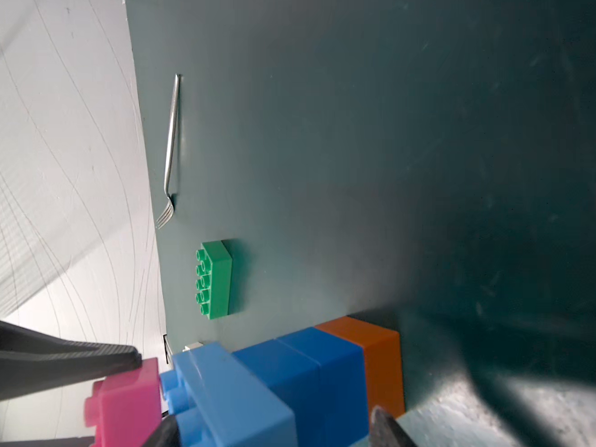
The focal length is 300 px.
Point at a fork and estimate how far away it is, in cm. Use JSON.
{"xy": [168, 165], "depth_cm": 43.6}
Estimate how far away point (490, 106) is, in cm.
8.4
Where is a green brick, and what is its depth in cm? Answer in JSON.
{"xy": [213, 257], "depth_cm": 26.7}
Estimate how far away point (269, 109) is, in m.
0.185
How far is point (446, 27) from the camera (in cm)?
9.2
